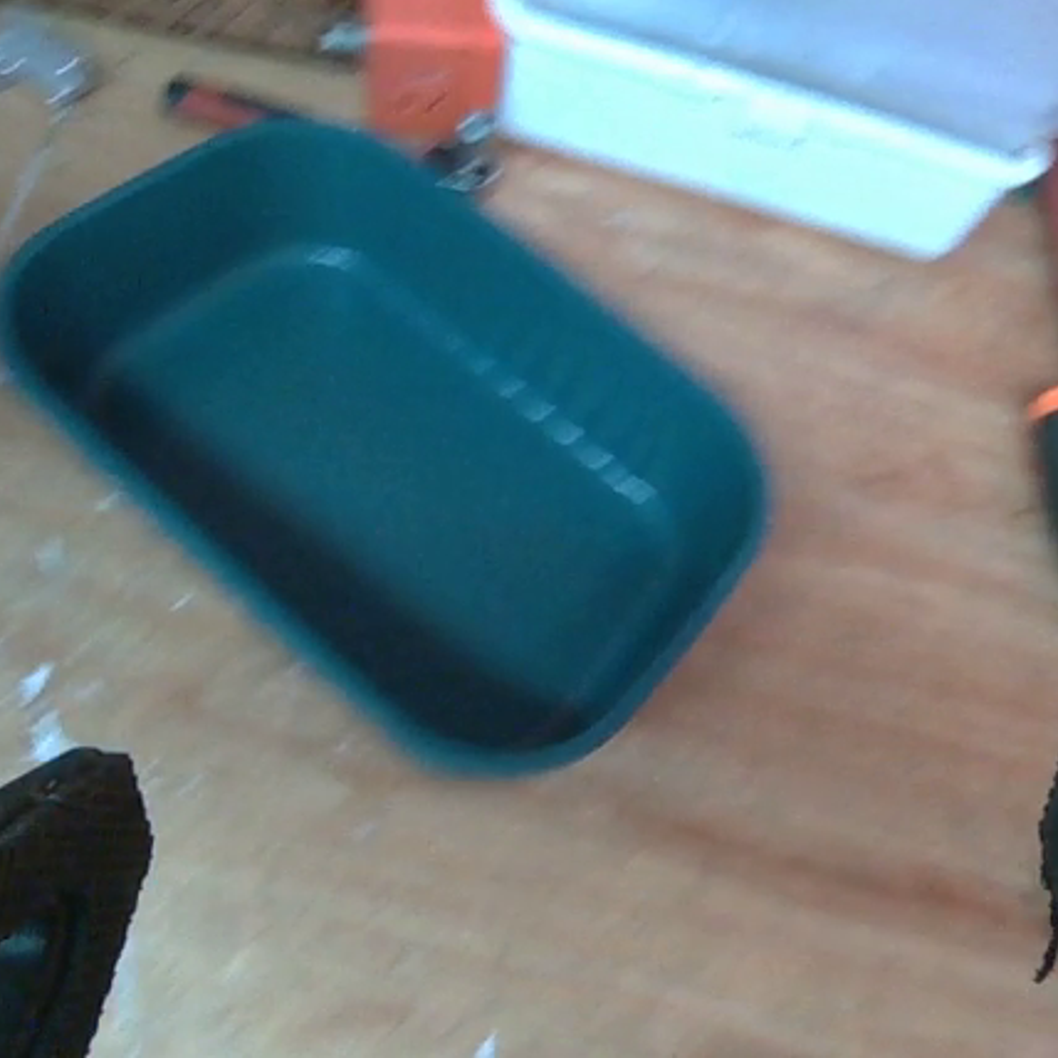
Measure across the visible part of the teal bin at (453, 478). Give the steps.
Physical size ~ 24.3 cm
Edge pixels: (131, 184), (669, 672)
Apparent size = sqrt((669 - 131)**2 + (672 - 184)**2) = 726 px
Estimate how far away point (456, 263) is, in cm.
37.6
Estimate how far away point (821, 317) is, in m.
0.47
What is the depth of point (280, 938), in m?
0.28
